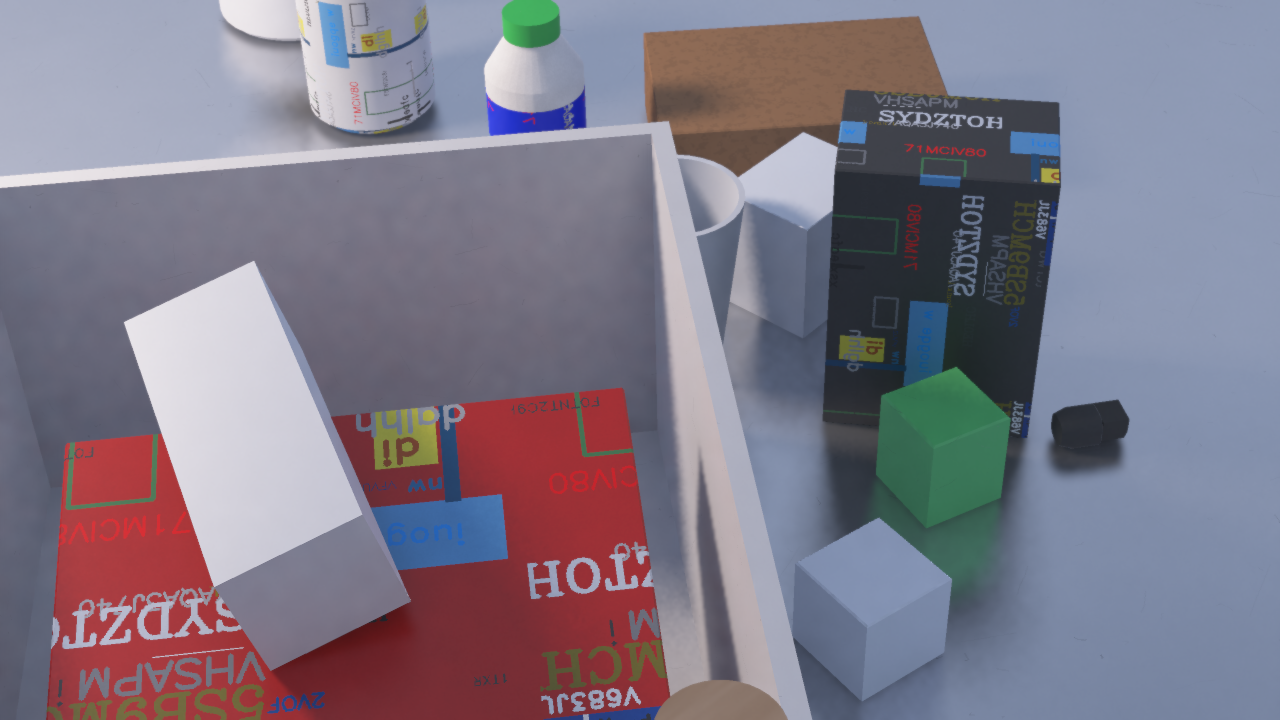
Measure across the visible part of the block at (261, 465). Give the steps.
True size ≈ 5.7 cm
Opposite edges: (184, 499), (337, 433)
Size in pixels = √((337 - 184)² + (499 - 433)²) = 167 px
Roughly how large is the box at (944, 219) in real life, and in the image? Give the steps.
True size ≈ 12.7 cm
Opposite edges: (935, 374), (952, 96)
Size in pixels = √((952 - 935)² + (374 - 96)²) = 279 px
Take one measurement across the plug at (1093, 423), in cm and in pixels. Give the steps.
True size ≈ 3.6 cm
Opposite edges: (1051, 430), (1128, 419)
Size in pixels = √((1128 - 1051)² + (430 - 419)²) = 78 px
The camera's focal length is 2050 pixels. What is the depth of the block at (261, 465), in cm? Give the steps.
Distance from the camera = focal length · true size / size in pixels = 2050 · 5.7 / 167 = 70.0 cm
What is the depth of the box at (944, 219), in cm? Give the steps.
Distance from the camera = focal length · true size / size in pixels = 2050 · 12.7 / 279 = 93.3 cm
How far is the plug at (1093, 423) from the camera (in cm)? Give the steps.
Distance from the camera = focal length · true size / size in pixels = 2050 · 3.6 / 78 = 94.6 cm
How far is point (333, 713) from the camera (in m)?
0.697
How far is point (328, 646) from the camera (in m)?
0.714
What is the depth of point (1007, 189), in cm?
87.8
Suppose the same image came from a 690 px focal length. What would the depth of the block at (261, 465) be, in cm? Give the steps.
Distance from the camera = focal length · true size / size in pixels = 690 · 5.7 / 167 = 23.6 cm
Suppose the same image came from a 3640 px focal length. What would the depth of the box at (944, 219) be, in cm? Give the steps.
Distance from the camera = focal length · true size / size in pixels = 3640 · 12.7 / 279 = 165.7 cm
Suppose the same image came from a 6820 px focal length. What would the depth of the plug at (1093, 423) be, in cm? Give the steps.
Distance from the camera = focal length · true size / size in pixels = 6820 · 3.6 / 78 = 314.8 cm
